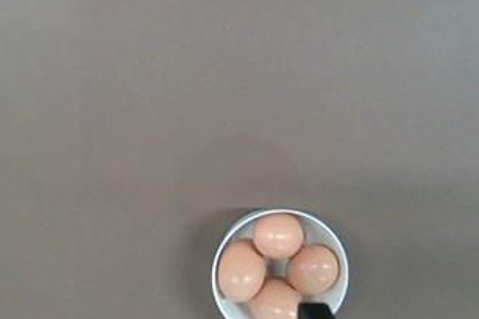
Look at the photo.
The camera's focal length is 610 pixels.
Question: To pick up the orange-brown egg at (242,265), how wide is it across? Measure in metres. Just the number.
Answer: 0.040

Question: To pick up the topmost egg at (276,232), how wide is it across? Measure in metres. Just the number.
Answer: 0.044

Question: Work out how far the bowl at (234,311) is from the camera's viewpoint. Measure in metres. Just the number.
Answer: 0.527

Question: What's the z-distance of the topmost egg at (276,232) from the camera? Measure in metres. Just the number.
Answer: 0.514

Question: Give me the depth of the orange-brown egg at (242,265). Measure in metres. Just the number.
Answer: 0.517

